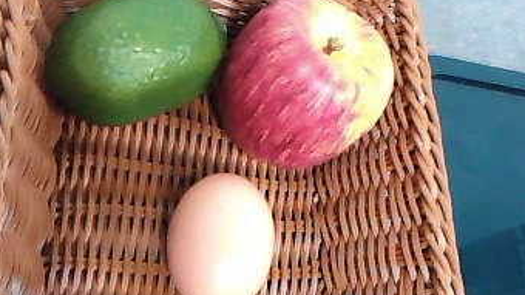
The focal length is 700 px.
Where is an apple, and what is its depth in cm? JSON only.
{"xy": [308, 77], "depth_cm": 27.9}
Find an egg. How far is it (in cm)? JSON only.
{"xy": [220, 243], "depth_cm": 27.6}
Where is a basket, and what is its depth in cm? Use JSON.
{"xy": [64, 230], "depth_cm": 29.3}
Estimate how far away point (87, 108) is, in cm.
28.8
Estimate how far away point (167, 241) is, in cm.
29.0
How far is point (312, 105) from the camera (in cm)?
28.1
